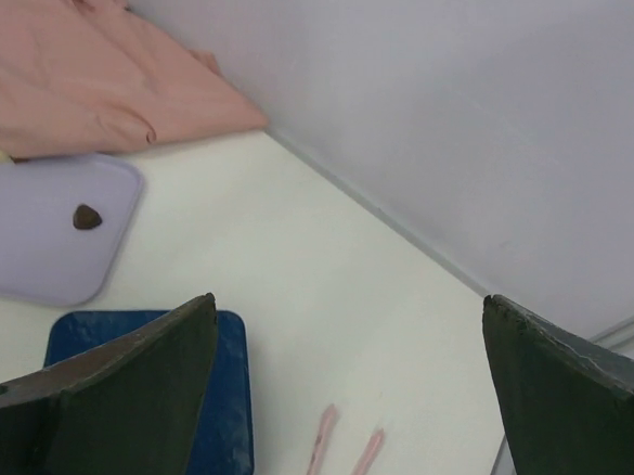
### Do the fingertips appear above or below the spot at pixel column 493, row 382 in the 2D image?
Above

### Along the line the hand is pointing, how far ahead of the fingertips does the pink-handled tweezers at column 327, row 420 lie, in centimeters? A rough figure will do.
11 cm

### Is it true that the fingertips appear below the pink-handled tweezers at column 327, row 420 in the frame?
No

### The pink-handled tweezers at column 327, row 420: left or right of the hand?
Left

